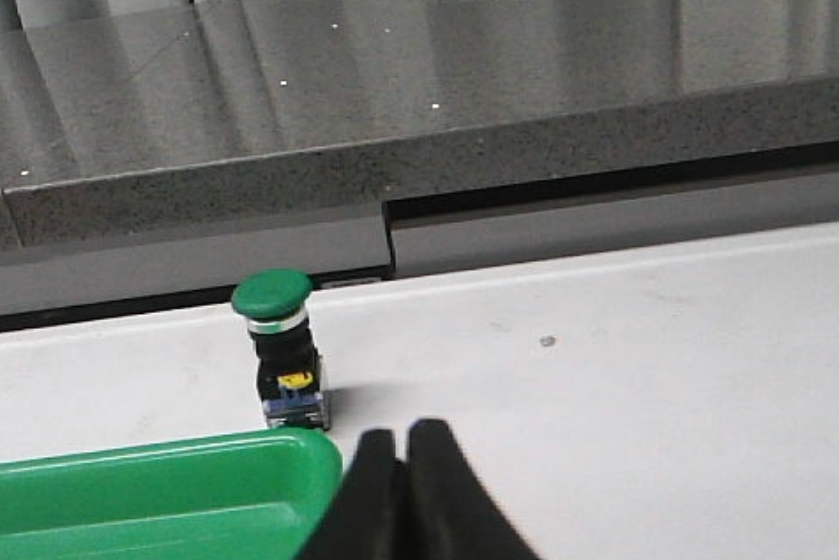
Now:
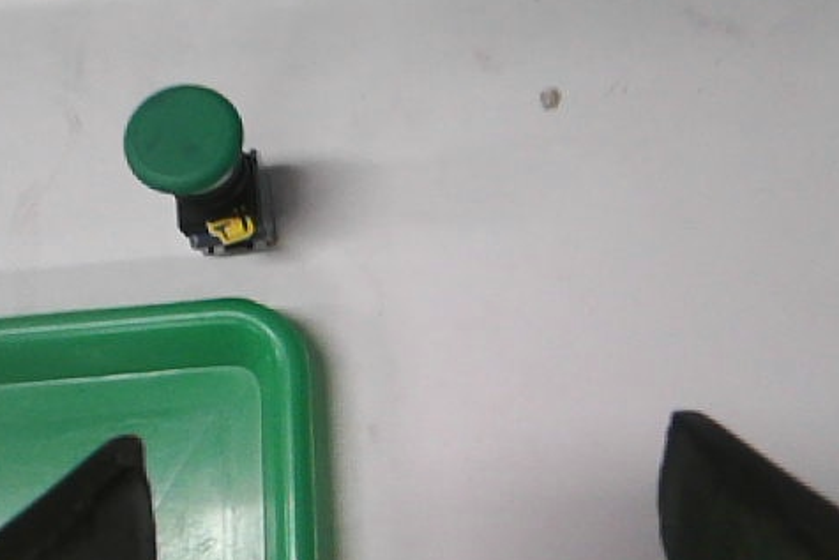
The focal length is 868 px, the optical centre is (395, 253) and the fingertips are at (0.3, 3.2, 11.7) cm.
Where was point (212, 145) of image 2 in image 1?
[289, 289]
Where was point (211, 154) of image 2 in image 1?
[287, 293]
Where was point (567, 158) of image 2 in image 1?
[561, 369]
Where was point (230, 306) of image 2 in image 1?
[283, 433]
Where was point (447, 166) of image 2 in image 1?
[467, 380]
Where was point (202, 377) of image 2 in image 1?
[252, 512]
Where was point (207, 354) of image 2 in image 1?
[261, 488]
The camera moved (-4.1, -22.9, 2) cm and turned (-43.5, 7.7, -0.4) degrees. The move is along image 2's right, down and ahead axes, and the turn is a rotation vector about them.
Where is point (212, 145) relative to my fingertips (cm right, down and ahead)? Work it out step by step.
Same point in image 1: (289, 289)
Lens distortion: small
Corrected for the turn = (289, 289) rotated by (43.5, -7.7, 0.4) degrees = (107, -521)
Shift in y = -521 - 145 = -666 px
Pixels from centre = -521 - 253 = -774 px
Depth = (focal length * move down - pixels from centre * move ahead) / shift = (868 * (-22.9) - (-774) * 2) / (-666) = (-19877.2 - (-1548)) / (-666) = -18329.2 / (-666) = 27.5 cm
Right of the camera = (x - centre x) * depth / focal length = (212 - 395) * 27.5 / 868 = -5.8 cm
Down from the camera = (y - centre y) * depth / focal length = (145 - 253) * 27.5 / 868 = -3.4 cm
Offset = (right, down, depth) - fingertips = (-5.8, -3.4, 27.5) - (0.3, 3.2, 11.7) = (-6.1, -6.6, 15.8) cm
Between the fingers? no
